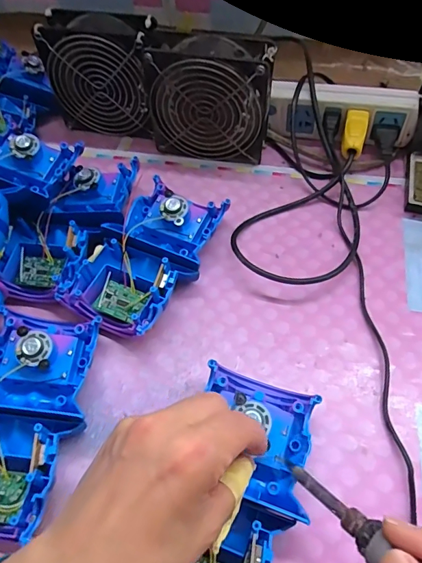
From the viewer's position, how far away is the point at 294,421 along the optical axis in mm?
306

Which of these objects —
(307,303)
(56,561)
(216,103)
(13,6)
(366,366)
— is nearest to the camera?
(56,561)

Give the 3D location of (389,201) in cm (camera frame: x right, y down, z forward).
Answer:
(18.1, -8.1, 44.4)

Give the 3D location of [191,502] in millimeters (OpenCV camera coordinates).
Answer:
(-9, 98, 194)

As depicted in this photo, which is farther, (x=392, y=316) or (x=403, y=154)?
(x=403, y=154)

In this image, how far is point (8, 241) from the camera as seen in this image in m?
0.396

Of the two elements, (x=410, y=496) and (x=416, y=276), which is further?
(x=416, y=276)

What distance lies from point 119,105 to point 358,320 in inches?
13.38

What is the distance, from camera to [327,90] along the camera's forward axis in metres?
0.465

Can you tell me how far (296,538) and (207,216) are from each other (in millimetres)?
266

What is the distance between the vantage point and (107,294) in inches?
14.69

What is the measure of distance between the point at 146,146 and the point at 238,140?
11.5 cm

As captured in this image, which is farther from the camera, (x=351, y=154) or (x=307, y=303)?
(x=351, y=154)

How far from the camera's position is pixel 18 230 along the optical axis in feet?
1.334

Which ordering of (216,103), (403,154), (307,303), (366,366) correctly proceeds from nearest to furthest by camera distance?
(366,366) < (307,303) < (216,103) < (403,154)

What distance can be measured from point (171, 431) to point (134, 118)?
39.3 centimetres

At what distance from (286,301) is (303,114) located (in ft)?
0.729

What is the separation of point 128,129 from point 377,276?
1.051ft

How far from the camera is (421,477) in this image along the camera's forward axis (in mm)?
303

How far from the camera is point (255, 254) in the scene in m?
0.416

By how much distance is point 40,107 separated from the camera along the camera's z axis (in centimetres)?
51.9

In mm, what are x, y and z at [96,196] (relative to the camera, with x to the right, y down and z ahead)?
(-110, -82, 419)

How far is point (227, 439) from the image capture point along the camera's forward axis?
20.7 cm
